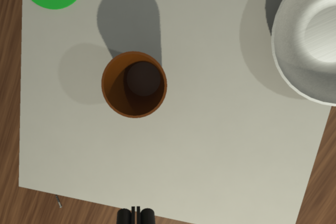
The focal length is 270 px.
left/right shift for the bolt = Left 13.1 centimetres
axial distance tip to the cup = 27.9 centimetres
